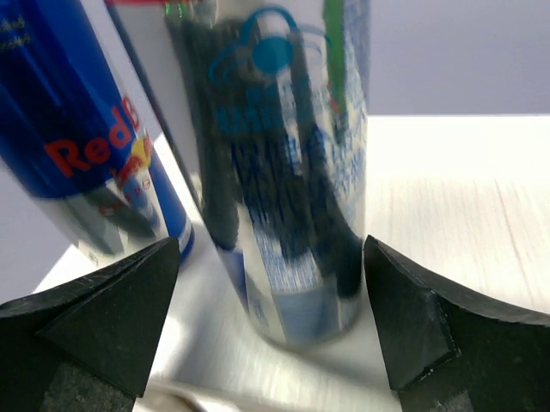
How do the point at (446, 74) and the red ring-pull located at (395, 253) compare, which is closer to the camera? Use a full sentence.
I can't tell, because I don't see any red ring-pull.
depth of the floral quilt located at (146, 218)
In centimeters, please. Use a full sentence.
I'd need a view that shows the floral quilt, and this one doesn't.
depth from camera for the pale board located at (447, 215)
In centimeters, please. Tell me briefly.
Its depth is about 16.2 centimeters.
